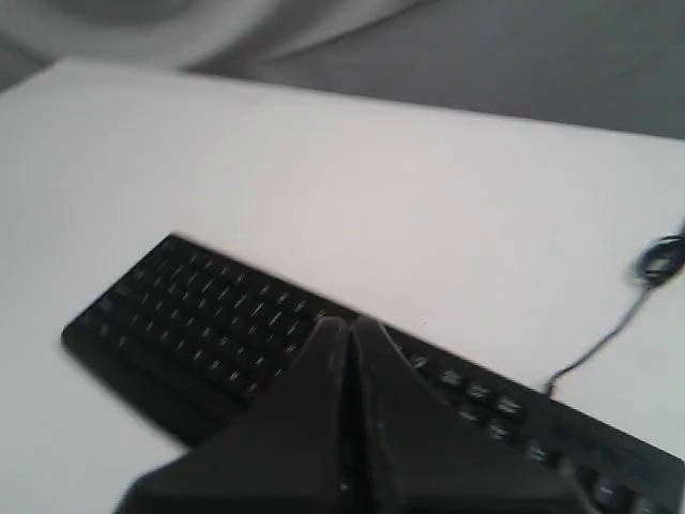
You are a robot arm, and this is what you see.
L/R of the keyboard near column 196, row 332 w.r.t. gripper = Left
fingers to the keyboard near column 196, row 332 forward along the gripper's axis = 0.273 m
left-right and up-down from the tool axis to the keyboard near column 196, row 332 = 0.115 m to the left, then 0.148 m down
